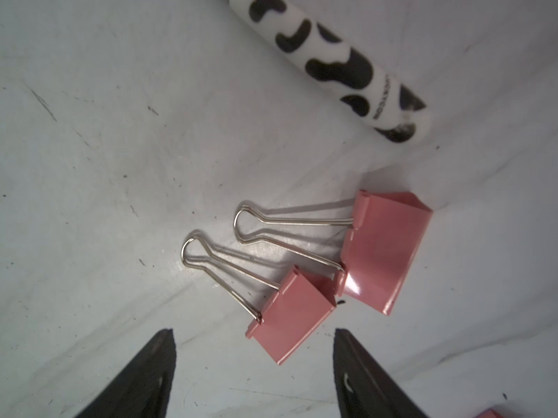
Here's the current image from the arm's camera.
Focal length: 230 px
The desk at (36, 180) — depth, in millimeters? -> 108
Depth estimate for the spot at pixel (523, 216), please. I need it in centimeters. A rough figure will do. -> 11
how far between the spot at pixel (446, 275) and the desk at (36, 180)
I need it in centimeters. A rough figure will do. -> 21
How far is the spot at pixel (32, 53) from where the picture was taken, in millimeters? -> 86
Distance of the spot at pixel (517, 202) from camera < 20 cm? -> yep
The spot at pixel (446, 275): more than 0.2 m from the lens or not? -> nope
